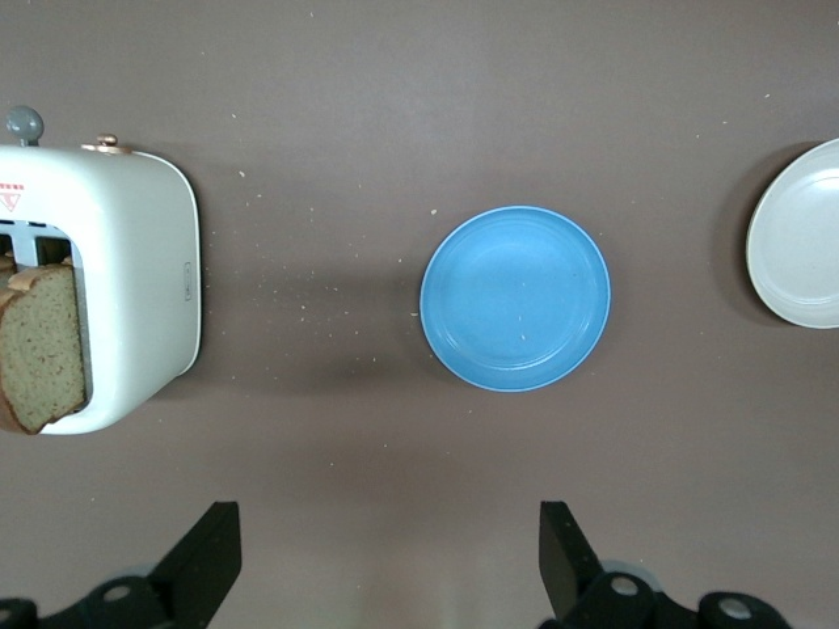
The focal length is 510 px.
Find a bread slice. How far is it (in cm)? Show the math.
Position in the image: (42, 367)
Edges: (42, 266), (42, 427)
Span in the image = 427 - 266 = 161 px
Actual span ~ 11.4 cm
Distance from the camera = focal length * actual span / span in the image = 510 * 11.4 / 161 = 36.1 cm
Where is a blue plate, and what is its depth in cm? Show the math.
Position in the image: (517, 294)
Edges: (421, 298), (610, 298)
Span in the image = 610 - 421 = 189 px
Actual span ~ 19.8 cm
Distance from the camera = focal length * actual span / span in the image = 510 * 19.8 / 189 = 53.4 cm
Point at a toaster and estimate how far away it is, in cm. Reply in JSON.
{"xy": [102, 203], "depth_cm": 36.5}
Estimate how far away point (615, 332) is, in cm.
56.7
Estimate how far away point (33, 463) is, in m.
0.591
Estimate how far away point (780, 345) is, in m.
0.576
